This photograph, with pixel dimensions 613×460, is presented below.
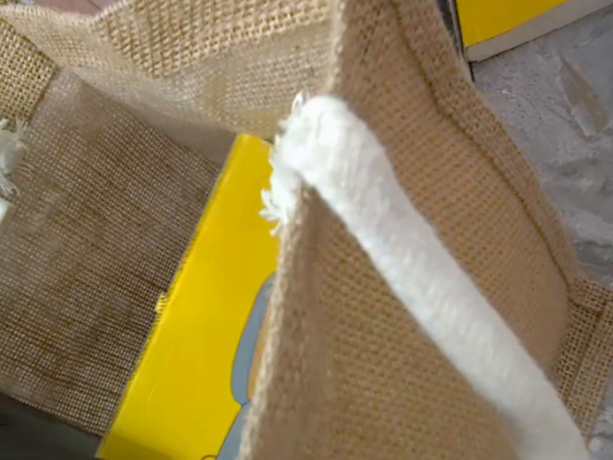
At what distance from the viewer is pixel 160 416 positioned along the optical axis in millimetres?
201

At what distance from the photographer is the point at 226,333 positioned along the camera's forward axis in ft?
0.674

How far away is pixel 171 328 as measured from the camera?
202mm

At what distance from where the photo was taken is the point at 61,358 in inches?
10.29

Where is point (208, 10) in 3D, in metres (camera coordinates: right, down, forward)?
(-0.026, -0.051, 0.148)

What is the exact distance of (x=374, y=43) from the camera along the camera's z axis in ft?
0.406

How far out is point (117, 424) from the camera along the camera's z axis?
0.652 ft

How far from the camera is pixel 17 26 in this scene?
0.209 meters

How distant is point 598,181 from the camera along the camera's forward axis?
0.316 m

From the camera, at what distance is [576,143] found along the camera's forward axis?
0.330 metres
